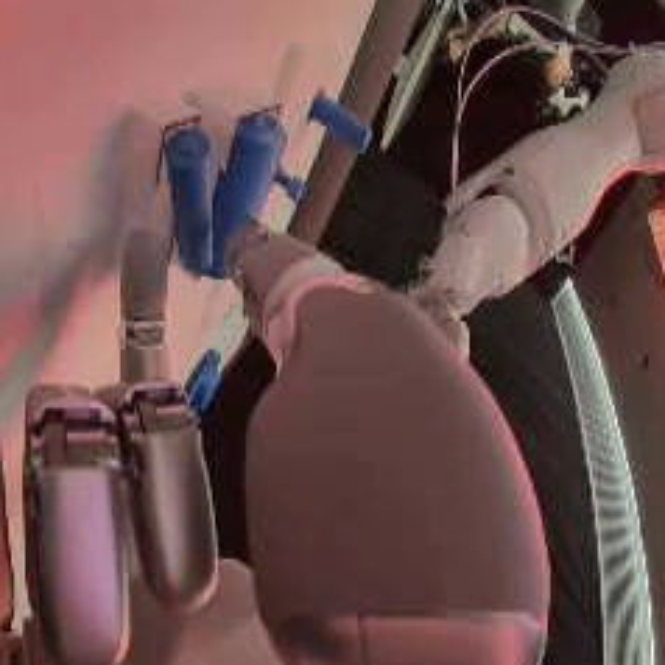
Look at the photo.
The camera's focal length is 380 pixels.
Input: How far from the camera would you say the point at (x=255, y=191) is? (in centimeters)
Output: Approximately 14.5cm
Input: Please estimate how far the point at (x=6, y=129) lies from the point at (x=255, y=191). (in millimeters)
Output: Approximately 97mm
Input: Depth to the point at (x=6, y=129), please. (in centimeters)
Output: Approximately 5.6cm
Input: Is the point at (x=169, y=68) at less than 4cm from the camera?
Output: No
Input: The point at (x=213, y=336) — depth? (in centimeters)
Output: Approximately 33.0cm
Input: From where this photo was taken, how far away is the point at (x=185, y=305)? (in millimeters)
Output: Approximately 219mm
